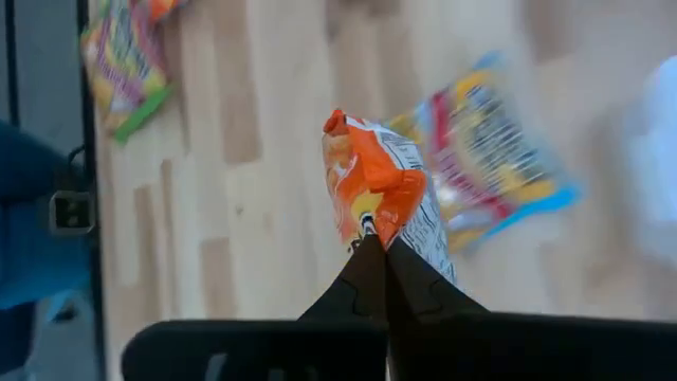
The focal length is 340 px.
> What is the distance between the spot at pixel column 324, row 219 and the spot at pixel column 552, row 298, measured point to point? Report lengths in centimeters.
20.7 cm
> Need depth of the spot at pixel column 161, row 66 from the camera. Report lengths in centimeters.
36.5 cm
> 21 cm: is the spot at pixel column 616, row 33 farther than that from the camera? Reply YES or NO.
YES
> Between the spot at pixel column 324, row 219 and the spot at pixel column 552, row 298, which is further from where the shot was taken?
the spot at pixel column 324, row 219
